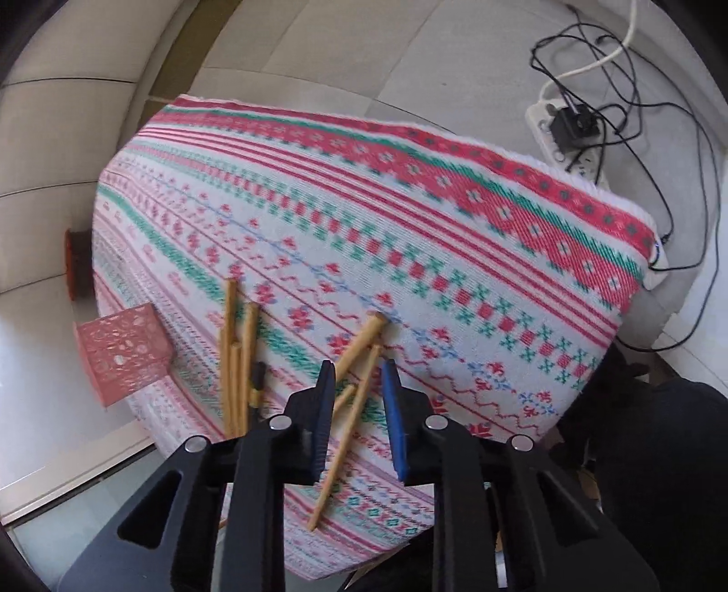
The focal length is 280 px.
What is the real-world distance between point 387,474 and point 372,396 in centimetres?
6.2

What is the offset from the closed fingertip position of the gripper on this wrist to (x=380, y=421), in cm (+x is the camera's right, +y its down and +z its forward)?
(1.1, 3.0, 1.6)

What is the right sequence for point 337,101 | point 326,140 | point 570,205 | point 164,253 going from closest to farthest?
point 570,205, point 326,140, point 164,253, point 337,101

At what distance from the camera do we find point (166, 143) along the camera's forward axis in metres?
0.18

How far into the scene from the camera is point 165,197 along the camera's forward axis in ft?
0.64

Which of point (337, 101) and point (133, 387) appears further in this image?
point (337, 101)

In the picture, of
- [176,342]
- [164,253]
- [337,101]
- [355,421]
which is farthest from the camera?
[337,101]

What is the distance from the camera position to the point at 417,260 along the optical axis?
0.12 m

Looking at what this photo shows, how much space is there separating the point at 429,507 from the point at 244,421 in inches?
6.17

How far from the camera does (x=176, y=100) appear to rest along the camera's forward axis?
0.663ft

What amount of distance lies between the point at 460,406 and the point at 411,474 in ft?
0.22

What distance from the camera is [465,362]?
0.383ft

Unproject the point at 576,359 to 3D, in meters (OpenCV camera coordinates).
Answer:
(0.094, 0.025, 0.093)

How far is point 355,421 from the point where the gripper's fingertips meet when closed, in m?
0.04

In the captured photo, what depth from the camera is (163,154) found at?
7.41 inches

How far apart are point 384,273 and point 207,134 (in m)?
0.17

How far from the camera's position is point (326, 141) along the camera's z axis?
12.6 centimetres

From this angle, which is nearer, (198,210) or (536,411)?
(536,411)

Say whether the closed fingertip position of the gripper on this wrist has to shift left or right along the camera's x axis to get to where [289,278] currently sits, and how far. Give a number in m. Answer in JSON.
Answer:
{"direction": "left", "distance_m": 0.039}

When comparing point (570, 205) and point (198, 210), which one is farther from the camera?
point (198, 210)

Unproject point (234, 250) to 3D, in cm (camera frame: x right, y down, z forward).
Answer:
(-8.0, -3.2, 16.4)

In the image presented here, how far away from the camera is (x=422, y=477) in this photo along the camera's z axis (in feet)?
0.22

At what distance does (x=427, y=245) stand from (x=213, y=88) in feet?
2.39

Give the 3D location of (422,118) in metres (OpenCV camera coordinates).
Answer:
(0.088, -0.253, 0.324)

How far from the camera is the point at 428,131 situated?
12.3 cm

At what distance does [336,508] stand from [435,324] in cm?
18.6

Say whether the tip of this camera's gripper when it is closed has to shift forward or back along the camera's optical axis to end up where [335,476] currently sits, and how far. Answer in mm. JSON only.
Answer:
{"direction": "forward", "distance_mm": 44}
